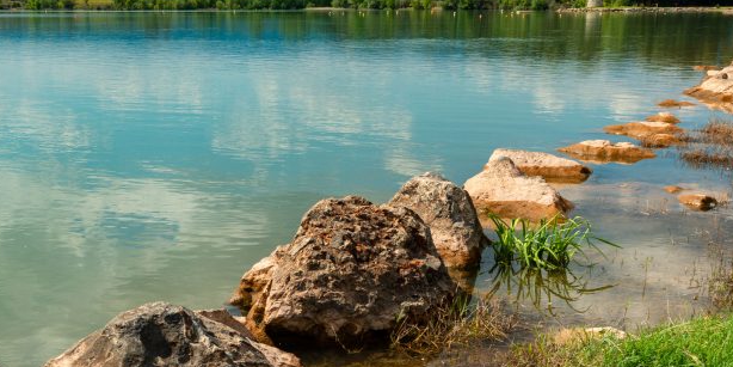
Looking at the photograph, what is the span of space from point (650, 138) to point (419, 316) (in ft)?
63.6

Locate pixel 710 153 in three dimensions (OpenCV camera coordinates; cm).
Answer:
(924, -76, 2562)

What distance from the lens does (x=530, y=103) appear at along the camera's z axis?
38886 mm

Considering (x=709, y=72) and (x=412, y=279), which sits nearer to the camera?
(x=412, y=279)

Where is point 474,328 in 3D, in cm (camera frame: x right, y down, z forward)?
(135, 188, 1141)

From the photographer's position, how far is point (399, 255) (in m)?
11.9

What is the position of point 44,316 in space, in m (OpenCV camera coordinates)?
(-4.73, 1.96, 12.02)

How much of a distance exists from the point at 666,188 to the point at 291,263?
1258 cm

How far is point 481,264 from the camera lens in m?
15.2

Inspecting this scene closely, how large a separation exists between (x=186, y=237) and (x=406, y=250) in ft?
19.0

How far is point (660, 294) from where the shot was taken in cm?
1331

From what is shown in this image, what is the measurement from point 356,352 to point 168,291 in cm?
384

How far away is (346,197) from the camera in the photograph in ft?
41.9

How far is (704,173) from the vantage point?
2327 centimetres

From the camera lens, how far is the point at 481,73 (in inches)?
2036

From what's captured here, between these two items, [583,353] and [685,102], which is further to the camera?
[685,102]

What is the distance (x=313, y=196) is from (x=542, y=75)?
33.1m

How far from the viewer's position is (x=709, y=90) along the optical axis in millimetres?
40453

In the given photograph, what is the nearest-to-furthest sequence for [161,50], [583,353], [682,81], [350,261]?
[583,353], [350,261], [682,81], [161,50]

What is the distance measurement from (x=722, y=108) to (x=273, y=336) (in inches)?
1169

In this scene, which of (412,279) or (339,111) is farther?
(339,111)

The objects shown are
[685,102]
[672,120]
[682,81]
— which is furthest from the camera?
[682,81]

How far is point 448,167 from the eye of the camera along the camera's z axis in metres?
24.5
